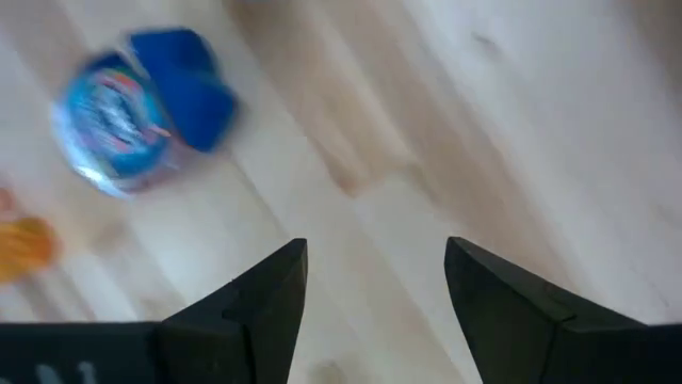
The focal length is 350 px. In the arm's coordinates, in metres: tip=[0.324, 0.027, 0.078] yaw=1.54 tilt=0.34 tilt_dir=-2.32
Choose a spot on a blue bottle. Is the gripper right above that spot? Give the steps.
Blue bottle: pixel (144, 91)
Spot straight below the gripper: (406, 206)
Offset right in the picture ≈ -0.123 m
Offset up in the picture ≈ 0.059 m
Picture right, in the arm's axes = (cos(yaw), sin(yaw)) = (cos(1.54), sin(1.54)) = (0.031, 1.000)
Picture up, in the arm's axes = (-sin(yaw), cos(yaw)) = (-1.000, 0.031)
Move = offset right * picture right + offset up * picture up = -0.123 * (0.031, 1.000) + 0.059 * (-1.000, 0.031) = (-0.063, -0.121) m
Goal = tip + move = (0.324, 0.027) + (-0.063, -0.121) = (0.261, -0.094) m
Length of the move = sqrt((-0.063)^2 + (-0.121)^2) = 0.136 m
Lined up (within 0.02 m)? 0.136 >= 0.02, so no
